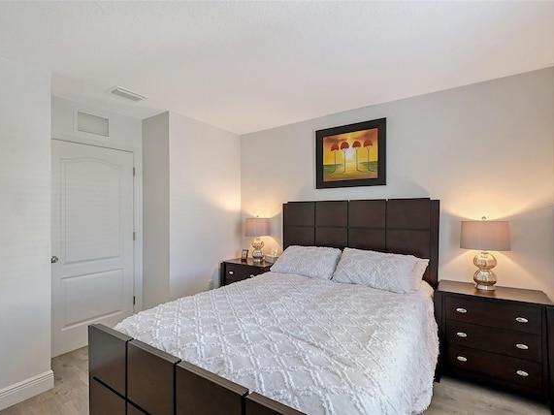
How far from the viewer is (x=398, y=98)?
297 centimetres

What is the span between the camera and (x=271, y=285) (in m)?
2.58

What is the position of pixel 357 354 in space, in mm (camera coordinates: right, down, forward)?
(366, 670, 1329)

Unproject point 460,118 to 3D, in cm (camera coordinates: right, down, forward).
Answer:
(169, -82, 271)

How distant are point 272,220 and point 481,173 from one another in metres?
2.33

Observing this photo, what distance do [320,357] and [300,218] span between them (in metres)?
2.35

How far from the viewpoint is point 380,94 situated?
2864mm

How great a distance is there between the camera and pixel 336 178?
11.1 ft

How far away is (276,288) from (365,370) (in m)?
1.33

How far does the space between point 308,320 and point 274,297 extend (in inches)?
20.3

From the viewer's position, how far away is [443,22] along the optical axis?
1776 millimetres

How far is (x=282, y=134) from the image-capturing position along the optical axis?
3826 mm

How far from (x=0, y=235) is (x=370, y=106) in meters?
3.45

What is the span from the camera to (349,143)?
330 cm

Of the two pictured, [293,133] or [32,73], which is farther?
[293,133]

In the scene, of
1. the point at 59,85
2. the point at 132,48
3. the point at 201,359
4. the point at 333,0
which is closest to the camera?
the point at 201,359

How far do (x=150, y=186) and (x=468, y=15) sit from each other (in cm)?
326

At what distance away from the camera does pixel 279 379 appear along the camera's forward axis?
114 centimetres

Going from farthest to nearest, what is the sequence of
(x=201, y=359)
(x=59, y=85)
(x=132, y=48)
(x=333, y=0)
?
(x=59, y=85) → (x=132, y=48) → (x=333, y=0) → (x=201, y=359)

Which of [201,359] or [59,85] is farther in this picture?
[59,85]

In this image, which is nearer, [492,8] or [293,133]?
[492,8]

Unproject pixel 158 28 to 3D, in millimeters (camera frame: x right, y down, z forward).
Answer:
(-738, -1114, 1799)

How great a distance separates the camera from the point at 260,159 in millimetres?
4032
